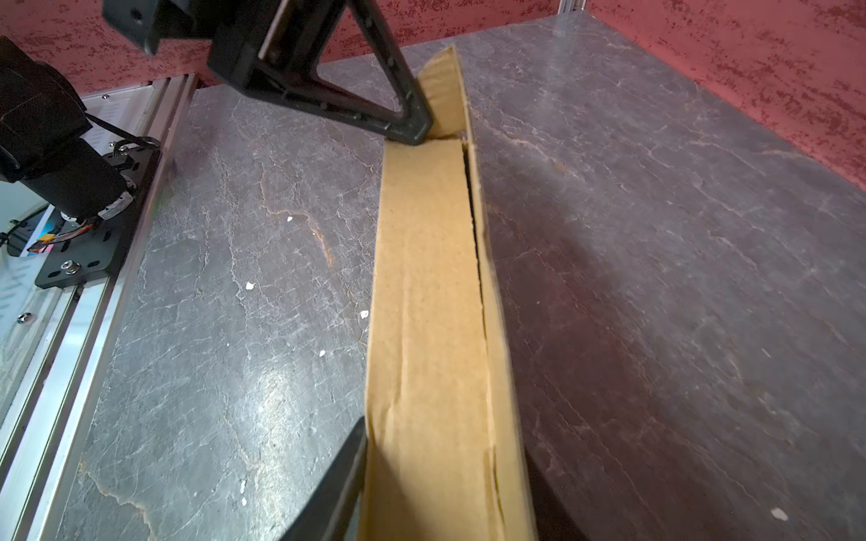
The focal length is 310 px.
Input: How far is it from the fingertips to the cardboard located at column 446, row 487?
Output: 2.2 cm
